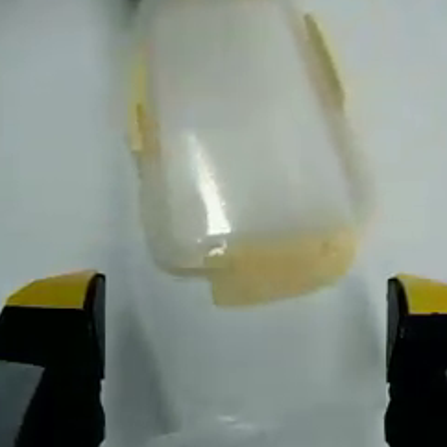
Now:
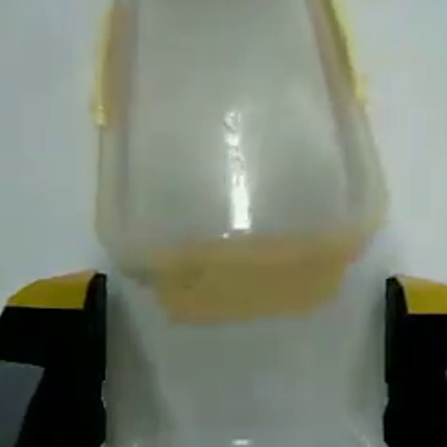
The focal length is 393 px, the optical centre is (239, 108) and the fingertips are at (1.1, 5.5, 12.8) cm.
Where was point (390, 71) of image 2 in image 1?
[370, 90]
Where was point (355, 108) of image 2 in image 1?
[347, 123]
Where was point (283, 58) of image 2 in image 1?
[276, 82]
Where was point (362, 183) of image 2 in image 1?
[360, 190]
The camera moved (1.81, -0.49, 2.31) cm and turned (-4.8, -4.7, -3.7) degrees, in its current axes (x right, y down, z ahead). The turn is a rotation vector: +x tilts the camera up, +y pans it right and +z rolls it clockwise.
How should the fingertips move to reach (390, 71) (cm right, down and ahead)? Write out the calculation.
In image 1: (370, 90)
Lens distortion: too large to triangulate
Estimated depth ≈ 17.6 cm
Right of the camera ≈ 7.2 cm
Down from the camera ≈ -1.8 cm
From the fingertips = (right, down, depth) - fingertips = (7.2, -1.8, 17.6) - (1.1, 5.5, 12.8) = (6.1, -7.3, 4.8) cm
Is that point where the fingertips would close? no
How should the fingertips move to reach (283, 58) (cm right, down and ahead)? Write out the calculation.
In image 1: (276, 82)
Lens distortion: small
Without the rotation = (276, 82) rotated by (4.8, 4.7, 3.7) degrees = (312, 52)
Disparity in x = 312 - 283 = 29 px
Pixels from centre = 312 - 239 = 73 px
Depth = (focal length × move right - pixels from centre × move ahead) / disparity = (393 × 1.81 - 73 × 2.31) / 29 = (711.33 - 168.63) / 29 = 542.7 / 29 = 18.7 cm
Right of the camera = (x - centre x) × depth / focal length = (283 - 239) × 18.7 / 393 = 2.1 cm
Down from the camera = (y - centre y) × depth / focal length = (58 - 108) × 18.7 / 393 = -2.4 cm
From the fingertips = (right, down, depth) - fingertips = (2.1, -2.4, 18.7) - (1.1, 5.5, 12.8) = (1.0, -7.9, 5.9) cm
Is that point where the fingertips would close? no
